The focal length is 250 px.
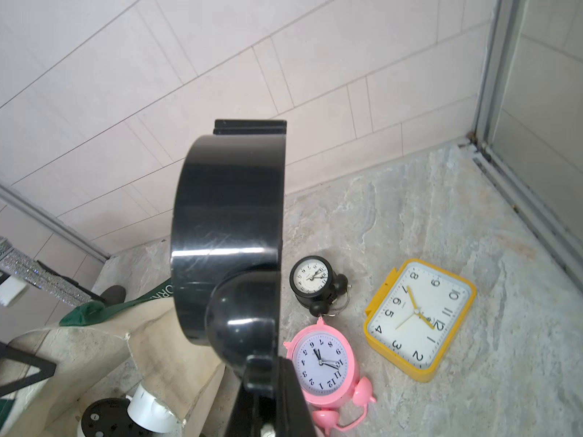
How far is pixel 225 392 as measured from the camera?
418 mm

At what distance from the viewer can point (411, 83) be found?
20.75 inches

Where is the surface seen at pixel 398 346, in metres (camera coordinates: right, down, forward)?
(0.158, 0.179, 0.371)

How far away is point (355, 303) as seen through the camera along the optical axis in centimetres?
44.2

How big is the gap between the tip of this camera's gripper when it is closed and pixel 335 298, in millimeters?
376

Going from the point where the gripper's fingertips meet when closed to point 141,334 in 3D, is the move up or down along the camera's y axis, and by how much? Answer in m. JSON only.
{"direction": "down", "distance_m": 0.072}

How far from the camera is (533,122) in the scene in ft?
1.448

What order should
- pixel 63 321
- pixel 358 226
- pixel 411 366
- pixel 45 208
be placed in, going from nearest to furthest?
pixel 63 321
pixel 411 366
pixel 358 226
pixel 45 208

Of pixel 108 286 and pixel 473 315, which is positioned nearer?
pixel 473 315

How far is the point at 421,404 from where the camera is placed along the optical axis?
329mm

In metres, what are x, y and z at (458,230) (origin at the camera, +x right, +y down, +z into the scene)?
(0.296, 0.022, 0.462)

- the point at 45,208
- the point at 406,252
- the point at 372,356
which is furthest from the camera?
the point at 45,208

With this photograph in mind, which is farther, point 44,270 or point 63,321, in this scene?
point 44,270

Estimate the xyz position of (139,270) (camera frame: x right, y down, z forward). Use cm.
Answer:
(-48.3, 15.3, 73.4)

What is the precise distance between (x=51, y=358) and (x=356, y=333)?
438mm

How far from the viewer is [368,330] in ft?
1.320

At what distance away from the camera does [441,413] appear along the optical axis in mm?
317

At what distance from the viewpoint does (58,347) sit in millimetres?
292

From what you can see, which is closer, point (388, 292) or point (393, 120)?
point (388, 292)

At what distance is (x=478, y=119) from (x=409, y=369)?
505 millimetres

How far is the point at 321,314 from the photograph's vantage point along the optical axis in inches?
17.16

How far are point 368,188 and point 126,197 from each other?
69.1 cm

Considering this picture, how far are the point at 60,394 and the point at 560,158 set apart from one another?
2.768ft

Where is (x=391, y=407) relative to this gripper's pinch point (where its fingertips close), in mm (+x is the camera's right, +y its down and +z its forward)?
(143, 187, 244)

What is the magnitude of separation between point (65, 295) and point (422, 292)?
0.766 m

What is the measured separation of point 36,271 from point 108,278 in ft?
0.951

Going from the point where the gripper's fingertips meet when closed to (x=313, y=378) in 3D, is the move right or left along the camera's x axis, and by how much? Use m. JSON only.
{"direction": "right", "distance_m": 0.039}
